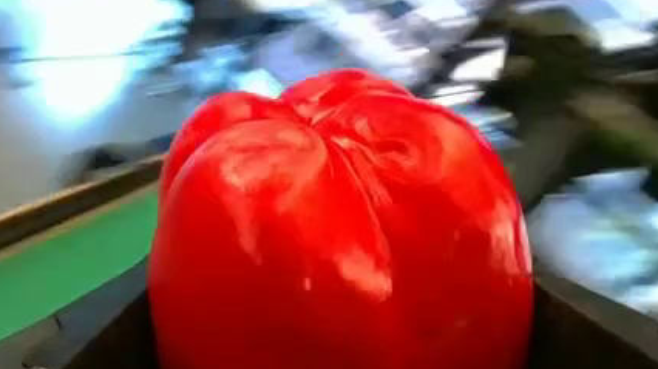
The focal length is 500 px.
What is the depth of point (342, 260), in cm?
7.3
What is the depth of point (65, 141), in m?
1.90
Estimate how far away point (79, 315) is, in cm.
7.5
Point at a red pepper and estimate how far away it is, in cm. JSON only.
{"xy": [340, 261], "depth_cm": 7.3}
